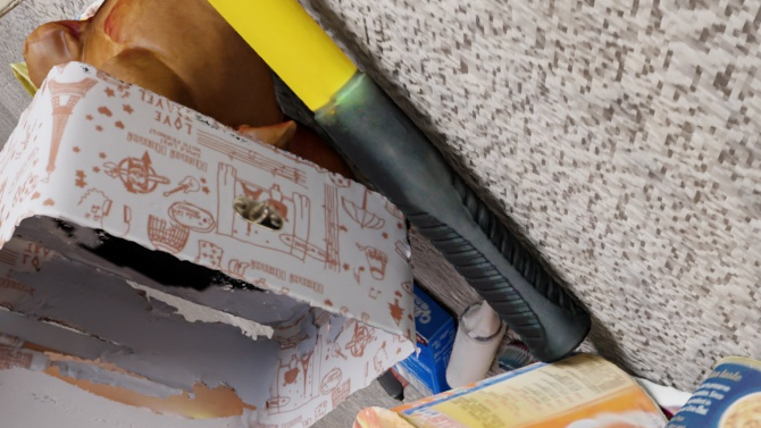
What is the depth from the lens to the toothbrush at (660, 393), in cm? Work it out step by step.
Edge pixels: (502, 349), (688, 395)
Actual size across the line of sight: about 9.7 cm
Apparent size = sqrt((688 - 502)^2 + (395 - 349)^2) = 192 px
Focal length: about 1040 px
Depth = focal length * actual size / apparent size = 1040 * 9.7 / 192 = 52.5 cm
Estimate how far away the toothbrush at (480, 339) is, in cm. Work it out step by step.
Edge pixels: (486, 301), (465, 386)
Actual size across the line of sight: about 5.0 cm
Apparent size = sqrt((486 - 465)^2 + (386 - 301)^2) = 88 px
Depth = focal length * actual size / apparent size = 1040 * 5.0 / 88 = 59.1 cm
